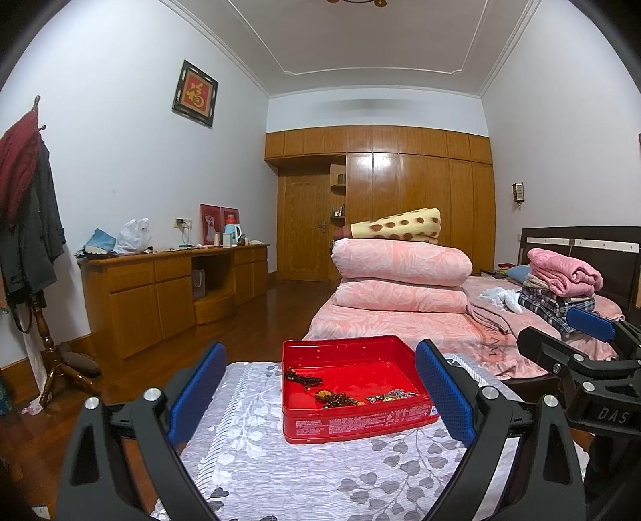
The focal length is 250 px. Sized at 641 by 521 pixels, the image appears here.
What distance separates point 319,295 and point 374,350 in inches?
102.74

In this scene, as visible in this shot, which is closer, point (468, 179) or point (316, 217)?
point (468, 179)

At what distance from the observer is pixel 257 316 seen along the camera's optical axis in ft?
7.368

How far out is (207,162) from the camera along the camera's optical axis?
2340 millimetres

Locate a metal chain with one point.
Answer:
(391, 396)

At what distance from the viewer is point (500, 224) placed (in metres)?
2.814

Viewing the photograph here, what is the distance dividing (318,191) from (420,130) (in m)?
1.939

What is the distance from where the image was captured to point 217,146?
2442mm

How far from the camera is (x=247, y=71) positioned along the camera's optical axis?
8.424 feet

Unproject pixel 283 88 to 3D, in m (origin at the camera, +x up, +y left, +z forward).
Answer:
(3.042, 0.620, 3.189)

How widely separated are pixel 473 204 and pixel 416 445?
11.956 feet

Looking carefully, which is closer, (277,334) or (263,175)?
(277,334)

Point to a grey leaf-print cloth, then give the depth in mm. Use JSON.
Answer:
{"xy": [281, 473], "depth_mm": 224}

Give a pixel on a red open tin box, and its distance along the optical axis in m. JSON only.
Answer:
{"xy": [359, 425], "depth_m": 0.286}

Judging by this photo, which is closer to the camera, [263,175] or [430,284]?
[430,284]

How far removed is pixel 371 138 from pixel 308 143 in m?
0.957

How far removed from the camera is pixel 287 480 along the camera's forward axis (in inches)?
8.38

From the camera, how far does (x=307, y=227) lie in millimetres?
4052

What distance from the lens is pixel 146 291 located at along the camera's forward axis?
1.273 metres

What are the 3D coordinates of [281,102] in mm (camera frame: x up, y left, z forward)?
(2885, 672, 3414)
